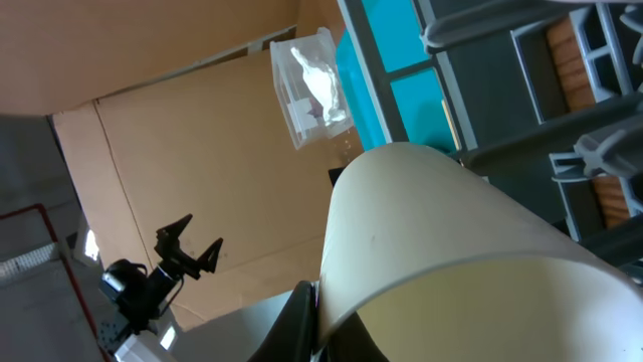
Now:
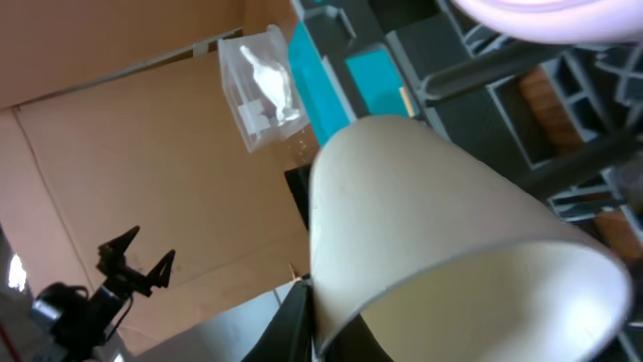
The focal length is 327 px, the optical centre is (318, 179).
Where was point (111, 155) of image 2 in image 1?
[171, 146]
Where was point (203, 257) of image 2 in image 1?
[248, 247]
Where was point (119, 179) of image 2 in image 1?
[177, 168]
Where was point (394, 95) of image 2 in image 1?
[436, 105]
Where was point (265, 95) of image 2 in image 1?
[313, 95]
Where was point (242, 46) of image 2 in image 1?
[293, 48]
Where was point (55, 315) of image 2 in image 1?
[120, 287]
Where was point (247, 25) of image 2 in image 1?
[300, 24]
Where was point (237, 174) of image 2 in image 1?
[284, 169]
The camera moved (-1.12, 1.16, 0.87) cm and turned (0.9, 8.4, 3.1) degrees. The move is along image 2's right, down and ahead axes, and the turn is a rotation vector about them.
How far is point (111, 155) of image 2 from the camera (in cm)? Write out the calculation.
Match in image 1: (171, 146)
Lens distortion: small
With the camera's turn undone = (171, 146) rotated by (-0.9, -8.4, -3.1) degrees = (107, 159)
Disparity in x = 107 - 111 = -4 px, too small to triangulate
Depth ≈ 95.3 cm
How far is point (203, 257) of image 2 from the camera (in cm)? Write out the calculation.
Match in image 1: (248, 247)
Lens distortion: small
With the camera's turn undone = (248, 247) rotated by (-0.9, -8.4, -3.1) degrees = (200, 261)
Disparity in y = 261 - 257 = 4 px, too small to triangulate
Depth ≈ 104.8 cm
